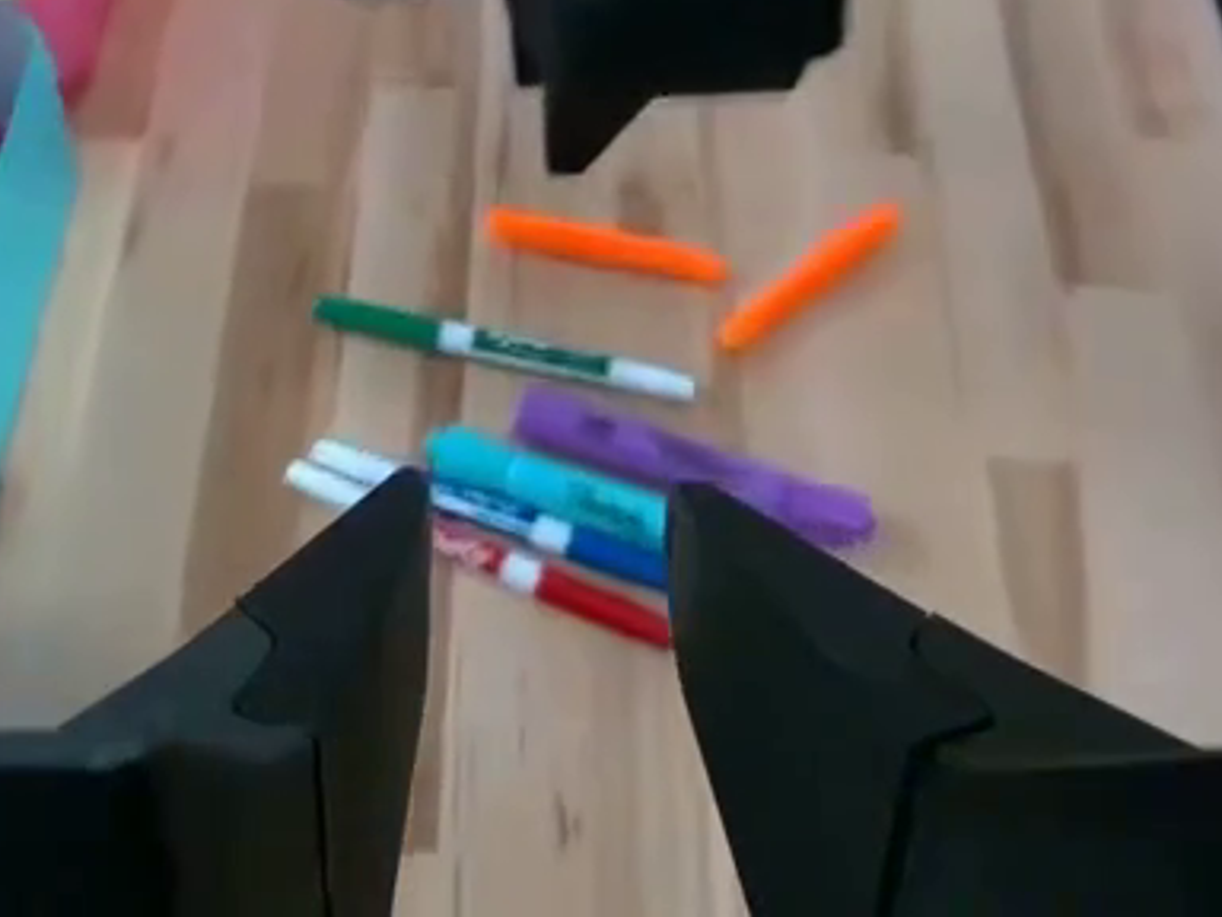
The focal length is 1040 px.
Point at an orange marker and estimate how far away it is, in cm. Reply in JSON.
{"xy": [851, 246], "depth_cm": 37.9}
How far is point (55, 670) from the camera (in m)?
0.32
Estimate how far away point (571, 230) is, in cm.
38.4
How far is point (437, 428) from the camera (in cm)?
35.8
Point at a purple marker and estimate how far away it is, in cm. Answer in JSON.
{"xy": [568, 425], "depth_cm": 34.4}
